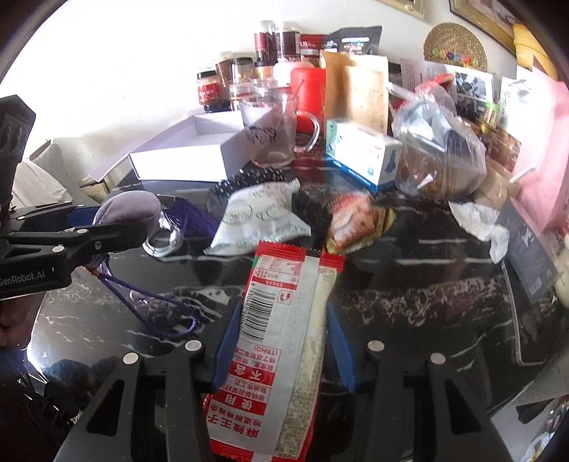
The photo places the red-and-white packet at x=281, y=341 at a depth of 11 cm.
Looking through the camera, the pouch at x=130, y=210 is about 12 cm away.
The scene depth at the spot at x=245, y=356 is 11 cm.
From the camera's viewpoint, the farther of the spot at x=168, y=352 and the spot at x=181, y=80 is the spot at x=181, y=80.
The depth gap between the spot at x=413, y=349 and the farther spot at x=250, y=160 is 21 cm.
